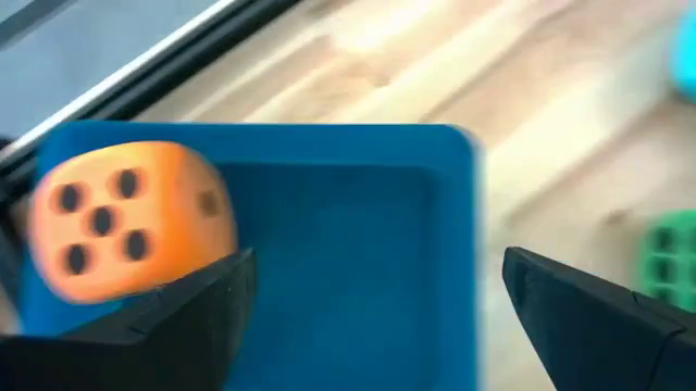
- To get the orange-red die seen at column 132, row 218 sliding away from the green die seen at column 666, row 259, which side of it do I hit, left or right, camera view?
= right
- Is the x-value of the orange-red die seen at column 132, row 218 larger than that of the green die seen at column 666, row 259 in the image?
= no
